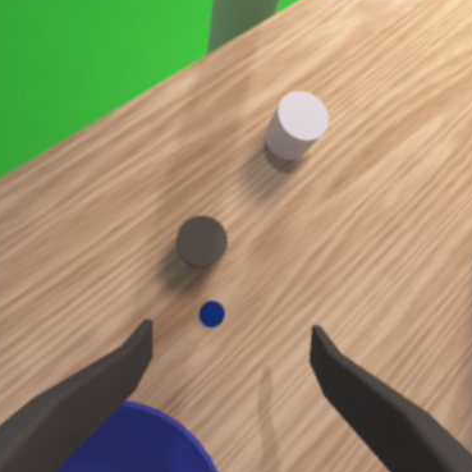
Input: Tell me the horizontal and vertical moves to align the end effector with the cylinder seen at (296,124). I need it in cm. Just the number. Use signs: + is left and up.
Output: (-5.1, +13.7)
Input: The cap seen at (201,241), left or right of the fingertips, and how much in cm? Just the number. Count left as positive.
Output: +2.4
Input: Robot, is the coin seen at (211,314) under 10cm from your finger tips? (yes/no)
Output: yes
Input: Distance, please: fingertips to pixel (299,151). I need it in cm. Just the number.
Output: 17.2
Input: Along the approach direction, how far is the cap seen at (201,241) past the fingertips in cm? Just the number.
Output: 6.9
